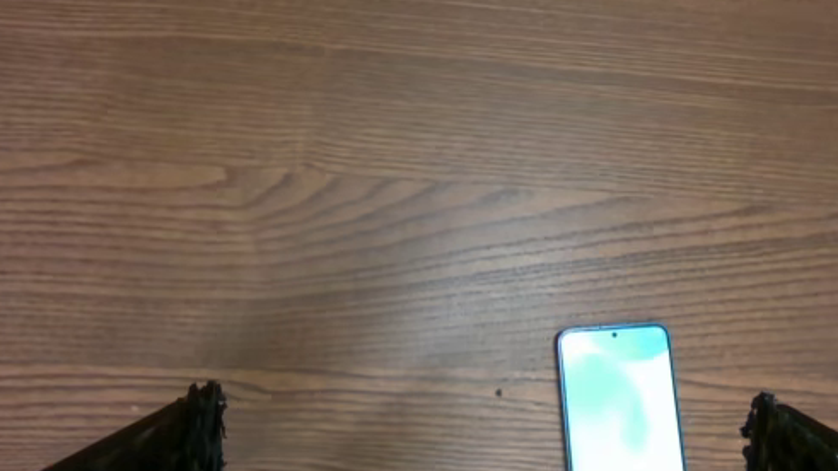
Q: Right or left: which way to slide the gripper toward the phone at (x=622, y=437)?
A: Aligning the TCP with the phone at (x=622, y=437) requires a shift to the right.
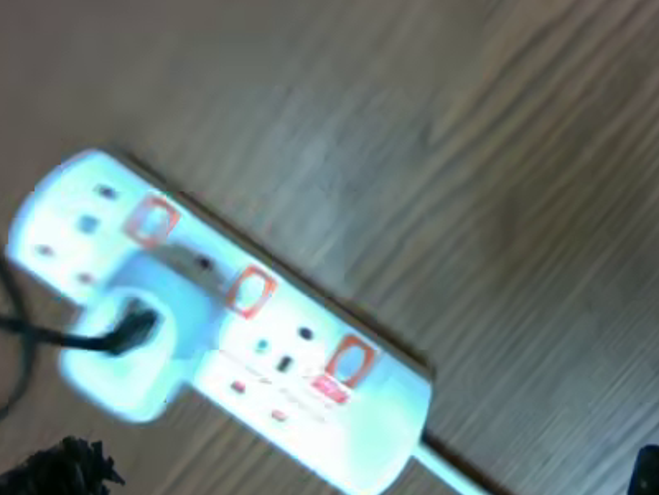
Q: Right or left: which way to slide the gripper toward the plug at (x=124, y=337)?
A: Aligning the TCP with the plug at (x=124, y=337) requires a shift to the left.
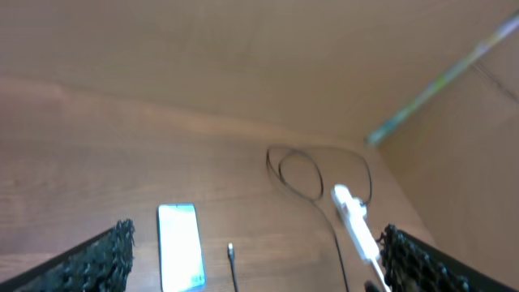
Q: Right or left: which way to slide the gripper toward the phone at (x=180, y=245)?
A: Aligning the TCP with the phone at (x=180, y=245) requires a shift to the left.
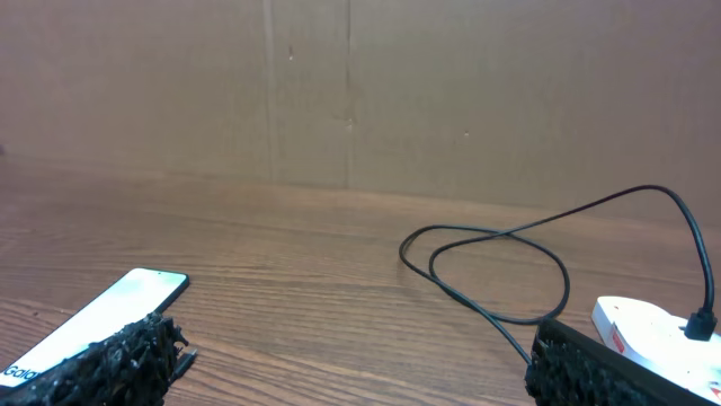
Q: Right or left: which way to slide the gripper toward the socket at (x=666, y=332)?
A: Aligning the TCP with the socket at (x=666, y=332) requires a shift to the right.
